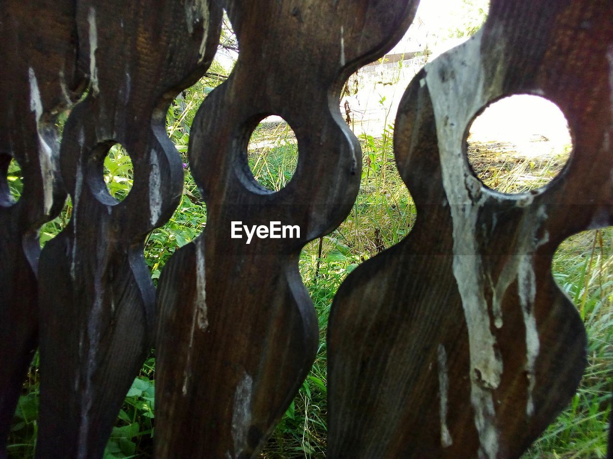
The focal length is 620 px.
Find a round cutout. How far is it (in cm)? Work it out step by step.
Pixel: (519, 143)
Endpoints: (471, 165), (566, 121)
Apparent size = √((566 - 471)² + (165 - 121)²) = 105 px
Real size ≈ 5.0 cm
Distance from the camera = focal length · real size / apparent size = 620 · 5.0 / 105 = 29.5 cm
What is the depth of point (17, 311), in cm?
14.5
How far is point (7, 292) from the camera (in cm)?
14.6
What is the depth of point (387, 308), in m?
0.103
